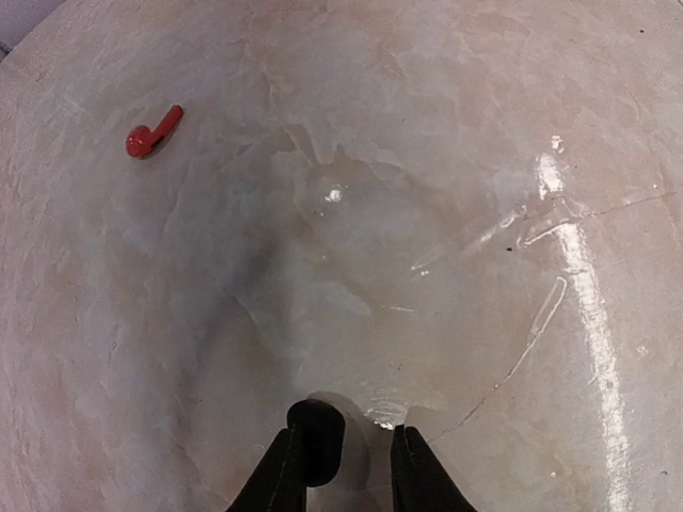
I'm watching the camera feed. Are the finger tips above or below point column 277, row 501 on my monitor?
Above.

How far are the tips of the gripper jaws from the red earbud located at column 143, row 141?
About 15.1 cm.

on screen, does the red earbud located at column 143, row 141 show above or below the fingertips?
Above.

